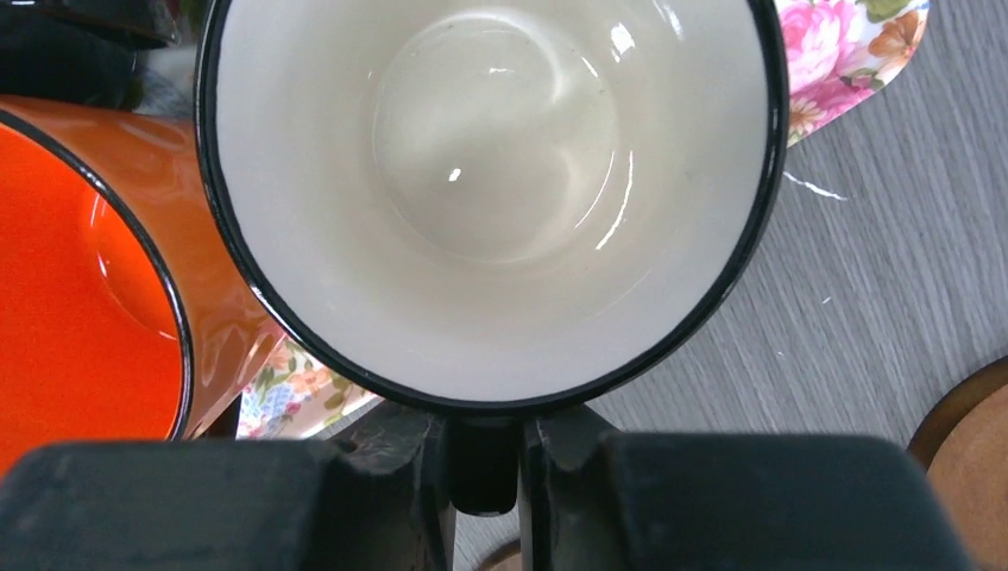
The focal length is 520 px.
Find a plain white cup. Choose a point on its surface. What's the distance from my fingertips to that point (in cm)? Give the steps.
Where the fingertips would meet: pixel (487, 354), depth ≈ 14.9 cm
Plain white cup: pixel (491, 167), depth ≈ 10.3 cm
Forward = object depth - fingertip depth = 10.3 - 14.9 = -4.6 cm
Right of the fingertips ≈ 0.2 cm
Down from the fingertips ≈ -4.3 cm
Straight-line distance = sqrt(forward^2 + right^2 + down^2) = sqrt((-4.6)^2 + 0.2^2 + (-4.3)^2) = 6.3 cm
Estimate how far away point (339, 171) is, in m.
0.09
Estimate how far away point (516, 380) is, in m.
0.09
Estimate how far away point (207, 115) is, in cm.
7.7
